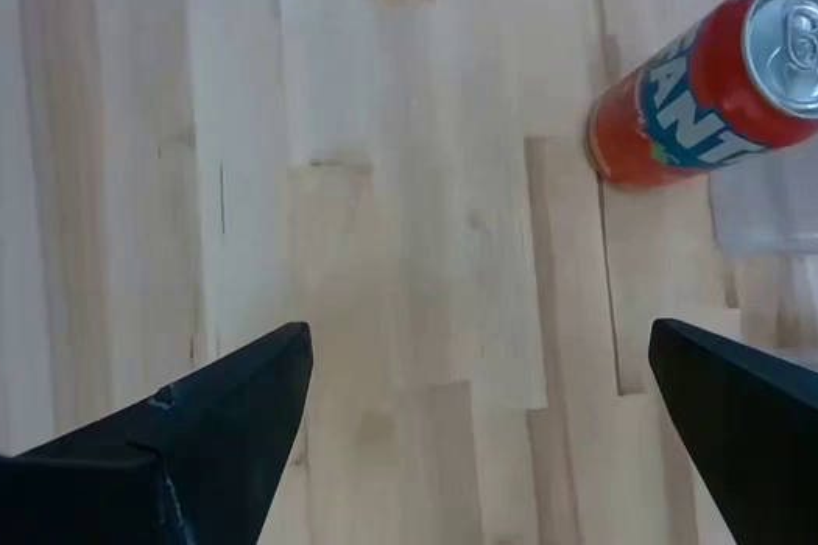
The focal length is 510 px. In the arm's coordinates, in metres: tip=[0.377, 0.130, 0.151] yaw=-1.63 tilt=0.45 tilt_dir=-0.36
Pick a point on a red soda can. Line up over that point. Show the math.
Red soda can: at (740, 87)
Spot straight below the gripper: (421, 317)
Gap right in the picture ≈ 0.108 m
Gap up in the picture ≈ 0.089 m
Picture right, in the arm's axes = (cos(yaw), sin(yaw)) = (cos(-1.63), sin(-1.63)) = (-0.059, -0.998)
Picture up, in the arm's axes = (-sin(yaw), cos(yaw)) = (0.998, -0.059)
Move = gap right × picture right + gap up × picture up = 0.108 × (-0.059, -0.998) + 0.089 × (0.998, -0.059) = (0.082, -0.113) m
Target = tip + move = (0.377, 0.130) + (0.082, -0.113) = (0.459, 0.017) m
Length of the move = √(0.082² + (-0.113)²) = 0.140 m
Lined up already (within 0.02 m)? 0.140 ≥ 0.02, so no
